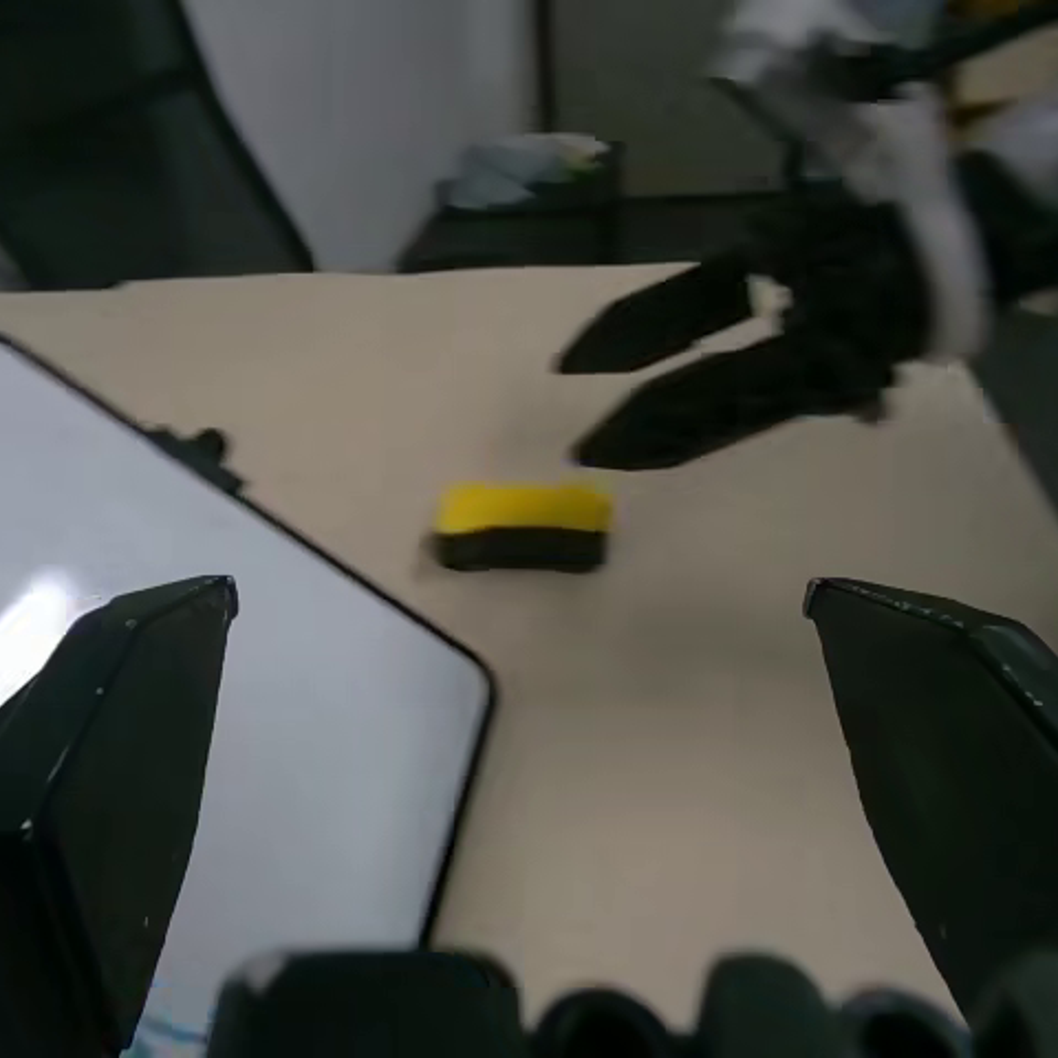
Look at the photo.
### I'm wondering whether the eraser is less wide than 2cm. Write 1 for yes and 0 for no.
0

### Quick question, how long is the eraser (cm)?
7.3cm

